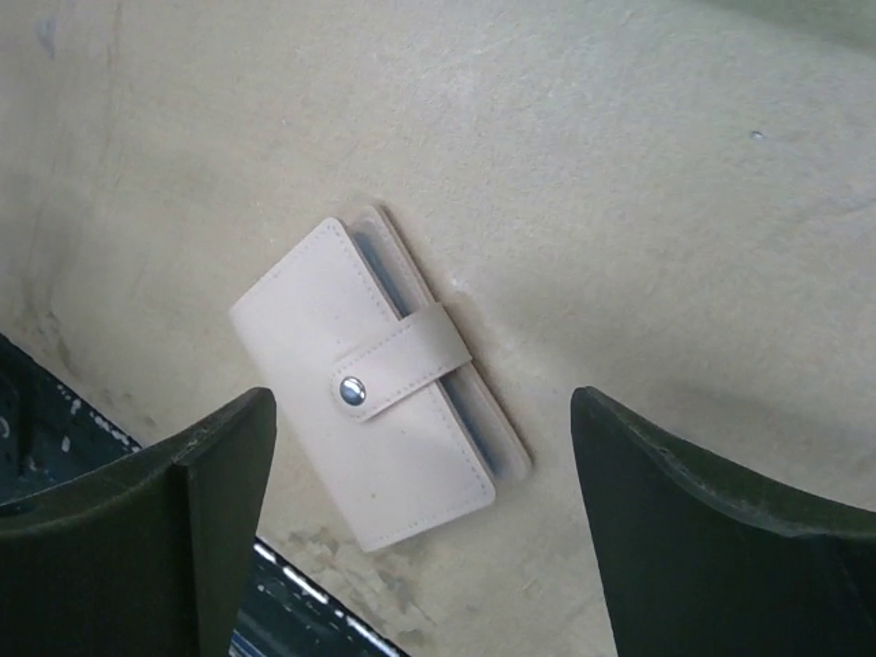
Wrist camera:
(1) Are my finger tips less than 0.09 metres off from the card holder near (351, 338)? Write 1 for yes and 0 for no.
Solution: 1
